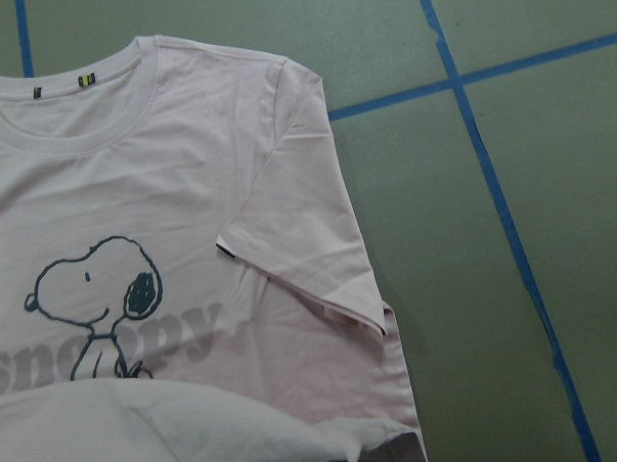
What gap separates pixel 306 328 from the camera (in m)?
0.395

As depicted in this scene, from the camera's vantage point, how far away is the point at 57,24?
1.594ft

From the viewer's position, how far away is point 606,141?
0.415 m

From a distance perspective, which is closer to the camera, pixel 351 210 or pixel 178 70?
pixel 351 210

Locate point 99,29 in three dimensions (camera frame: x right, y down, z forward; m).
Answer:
(-0.211, -0.205, 0.481)

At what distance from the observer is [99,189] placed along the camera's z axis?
43.6 centimetres

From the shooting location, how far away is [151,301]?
407 millimetres

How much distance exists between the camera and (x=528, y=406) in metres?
0.369

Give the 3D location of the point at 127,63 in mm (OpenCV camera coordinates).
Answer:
(-178, -165, 468)

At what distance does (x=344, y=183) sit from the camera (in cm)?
42.4

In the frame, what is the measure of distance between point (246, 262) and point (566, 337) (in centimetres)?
27.0

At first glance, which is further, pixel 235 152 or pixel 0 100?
pixel 0 100

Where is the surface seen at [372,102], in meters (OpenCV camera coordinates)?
(0.060, -0.119, 0.440)

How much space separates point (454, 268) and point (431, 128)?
129 millimetres

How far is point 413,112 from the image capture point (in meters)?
0.435

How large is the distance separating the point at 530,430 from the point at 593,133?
261 millimetres

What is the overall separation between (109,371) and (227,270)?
128 millimetres

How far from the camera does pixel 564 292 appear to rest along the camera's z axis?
386 mm

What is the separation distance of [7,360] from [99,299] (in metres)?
0.092

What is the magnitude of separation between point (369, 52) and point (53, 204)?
32.8 centimetres
